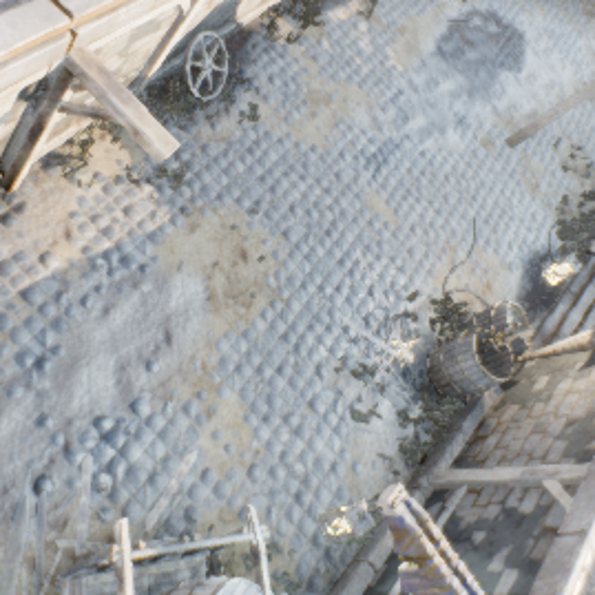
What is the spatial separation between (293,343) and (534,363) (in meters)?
4.74

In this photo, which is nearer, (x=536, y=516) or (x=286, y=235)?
(x=536, y=516)

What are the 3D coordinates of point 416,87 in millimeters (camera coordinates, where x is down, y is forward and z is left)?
(-4883, 15781, -2729)

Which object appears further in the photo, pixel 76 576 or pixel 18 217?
pixel 18 217

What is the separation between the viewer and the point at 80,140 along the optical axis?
10106 millimetres

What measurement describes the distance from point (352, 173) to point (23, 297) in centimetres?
678

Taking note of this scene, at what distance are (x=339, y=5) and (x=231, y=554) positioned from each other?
11556mm

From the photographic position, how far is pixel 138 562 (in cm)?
785

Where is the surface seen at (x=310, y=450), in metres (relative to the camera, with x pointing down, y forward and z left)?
(2.11, 10.71, -0.17)

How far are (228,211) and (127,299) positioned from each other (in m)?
2.45

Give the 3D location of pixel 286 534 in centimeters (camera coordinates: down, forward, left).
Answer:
(305, 1004, 17)

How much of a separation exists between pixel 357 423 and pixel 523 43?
13.5 meters

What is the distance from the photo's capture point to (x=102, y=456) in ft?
29.4

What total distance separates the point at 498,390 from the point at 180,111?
23.9ft

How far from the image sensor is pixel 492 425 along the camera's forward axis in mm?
11989

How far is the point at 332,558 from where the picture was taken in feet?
33.8

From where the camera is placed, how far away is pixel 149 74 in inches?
415

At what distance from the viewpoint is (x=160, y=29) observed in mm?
9424

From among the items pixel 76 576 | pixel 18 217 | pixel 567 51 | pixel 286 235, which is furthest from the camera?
pixel 567 51

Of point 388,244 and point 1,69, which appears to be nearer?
point 1,69

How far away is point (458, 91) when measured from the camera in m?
16.7

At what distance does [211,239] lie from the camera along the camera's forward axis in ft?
36.2

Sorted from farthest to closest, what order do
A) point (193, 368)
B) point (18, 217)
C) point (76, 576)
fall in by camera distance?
point (193, 368) → point (18, 217) → point (76, 576)
